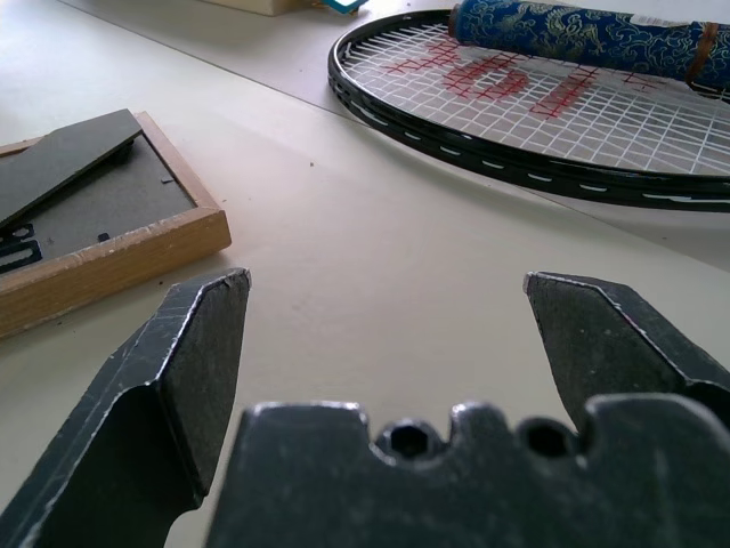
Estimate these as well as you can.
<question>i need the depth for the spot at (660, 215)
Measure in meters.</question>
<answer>0.214 meters</answer>
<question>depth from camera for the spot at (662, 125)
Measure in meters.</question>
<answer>0.264 meters</answer>
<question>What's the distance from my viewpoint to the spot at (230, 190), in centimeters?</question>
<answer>24.7 centimeters</answer>
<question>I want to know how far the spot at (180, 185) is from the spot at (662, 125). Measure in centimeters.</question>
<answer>27.4 centimeters</answer>
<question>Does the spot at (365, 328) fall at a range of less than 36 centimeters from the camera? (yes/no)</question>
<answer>yes</answer>
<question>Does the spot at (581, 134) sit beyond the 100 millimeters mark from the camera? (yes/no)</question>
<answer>yes</answer>
